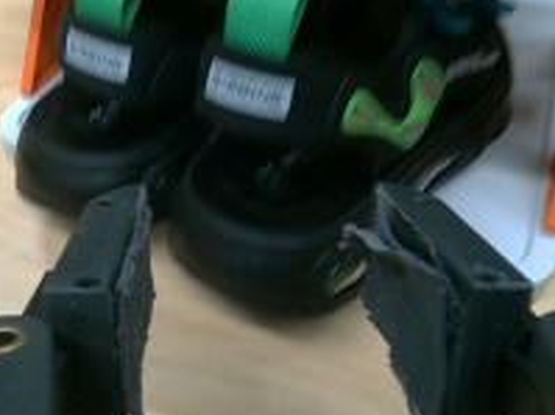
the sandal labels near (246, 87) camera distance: 18.2 centimeters
